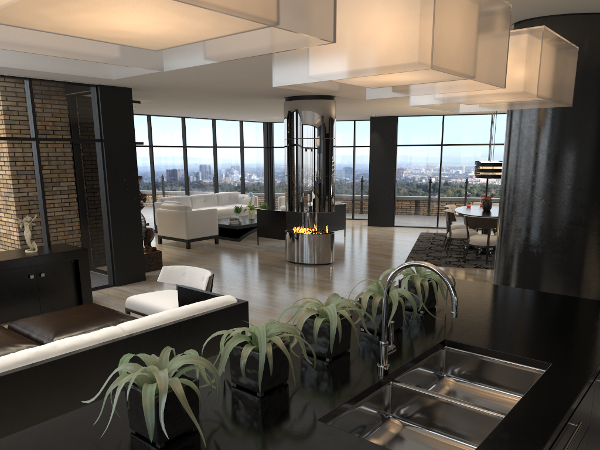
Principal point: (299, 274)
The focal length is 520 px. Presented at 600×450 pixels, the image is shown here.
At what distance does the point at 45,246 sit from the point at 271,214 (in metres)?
4.79

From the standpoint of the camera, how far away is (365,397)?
5.69 feet

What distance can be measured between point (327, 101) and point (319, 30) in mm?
7565

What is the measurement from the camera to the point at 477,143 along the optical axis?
12.3m

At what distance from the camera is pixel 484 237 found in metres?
8.86

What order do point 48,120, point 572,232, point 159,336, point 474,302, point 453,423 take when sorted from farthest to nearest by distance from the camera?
1. point 48,120
2. point 572,232
3. point 159,336
4. point 474,302
5. point 453,423

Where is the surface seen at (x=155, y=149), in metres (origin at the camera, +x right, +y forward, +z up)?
(-3.42, 12.24, 2.97)

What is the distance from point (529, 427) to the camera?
1.48 m

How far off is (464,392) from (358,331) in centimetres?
50

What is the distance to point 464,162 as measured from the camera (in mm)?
12489

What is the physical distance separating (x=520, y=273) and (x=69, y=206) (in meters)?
5.58

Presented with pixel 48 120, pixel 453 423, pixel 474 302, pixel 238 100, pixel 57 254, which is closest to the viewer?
pixel 453 423

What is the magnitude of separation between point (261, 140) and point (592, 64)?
474 inches

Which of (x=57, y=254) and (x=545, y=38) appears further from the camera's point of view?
(x=57, y=254)

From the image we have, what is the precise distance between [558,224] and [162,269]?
3.80 meters

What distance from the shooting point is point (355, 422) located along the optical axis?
1.70m

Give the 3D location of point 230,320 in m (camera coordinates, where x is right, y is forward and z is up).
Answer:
(-0.51, 3.81, -0.34)

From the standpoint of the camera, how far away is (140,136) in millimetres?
11894

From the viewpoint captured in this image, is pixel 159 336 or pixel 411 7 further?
pixel 159 336

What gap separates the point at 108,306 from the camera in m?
6.45

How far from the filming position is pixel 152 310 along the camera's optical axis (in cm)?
499

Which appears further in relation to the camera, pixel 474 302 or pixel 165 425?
pixel 474 302

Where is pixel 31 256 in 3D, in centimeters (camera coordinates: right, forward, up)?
(-299, 576, 20)
